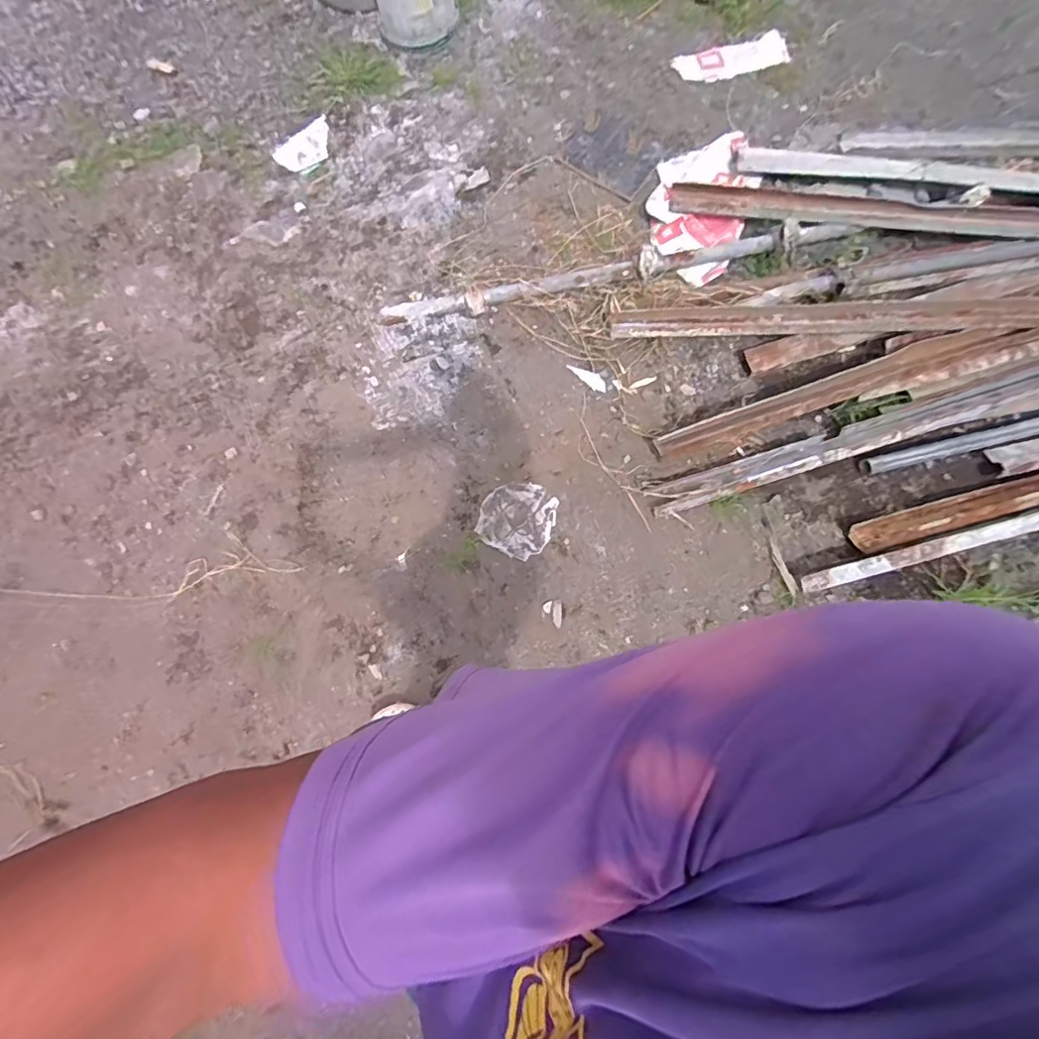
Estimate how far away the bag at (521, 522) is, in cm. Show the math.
Opposite edges: (476, 522), (556, 522)
Actual size: about 22.2 cm
Size in the image = 556 - 476 = 80 px
Focal length: about 550 px
Depth = focal length * actual size / size in the image = 550 * 22.2 / 80 = 152.6 cm
